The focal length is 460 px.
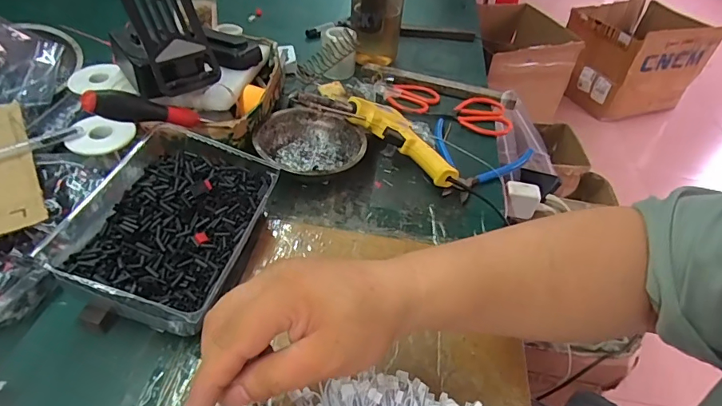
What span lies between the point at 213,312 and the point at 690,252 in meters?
0.303

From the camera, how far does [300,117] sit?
0.565m

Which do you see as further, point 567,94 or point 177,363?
point 567,94

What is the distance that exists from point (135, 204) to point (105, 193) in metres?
0.049

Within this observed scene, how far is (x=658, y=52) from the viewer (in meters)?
1.793

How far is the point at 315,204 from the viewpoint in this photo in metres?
0.508

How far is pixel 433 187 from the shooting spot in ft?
1.742

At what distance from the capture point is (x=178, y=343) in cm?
38.1

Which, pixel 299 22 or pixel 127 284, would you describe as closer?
pixel 127 284

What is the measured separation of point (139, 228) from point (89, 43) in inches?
11.81

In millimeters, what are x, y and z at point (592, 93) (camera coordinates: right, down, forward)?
(1002, -476, 1972)

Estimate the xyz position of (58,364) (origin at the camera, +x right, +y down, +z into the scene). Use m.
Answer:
(-0.240, 0.129, 0.362)

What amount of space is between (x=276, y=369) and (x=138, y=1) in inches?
14.93

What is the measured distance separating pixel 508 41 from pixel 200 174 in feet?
6.184

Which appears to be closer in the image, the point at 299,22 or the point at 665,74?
the point at 299,22

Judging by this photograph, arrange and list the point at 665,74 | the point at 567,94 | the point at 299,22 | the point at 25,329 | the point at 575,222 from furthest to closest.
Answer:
the point at 567,94, the point at 665,74, the point at 299,22, the point at 25,329, the point at 575,222

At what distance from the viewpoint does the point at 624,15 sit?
201.6cm

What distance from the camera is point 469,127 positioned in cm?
62.1

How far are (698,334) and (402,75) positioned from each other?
0.508m

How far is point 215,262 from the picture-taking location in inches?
15.83

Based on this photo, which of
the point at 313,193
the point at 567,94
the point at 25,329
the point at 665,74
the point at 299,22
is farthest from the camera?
the point at 567,94

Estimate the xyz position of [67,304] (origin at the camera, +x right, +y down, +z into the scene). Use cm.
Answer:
(-25.7, 8.8, 39.8)

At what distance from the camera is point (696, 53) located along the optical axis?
1843 mm
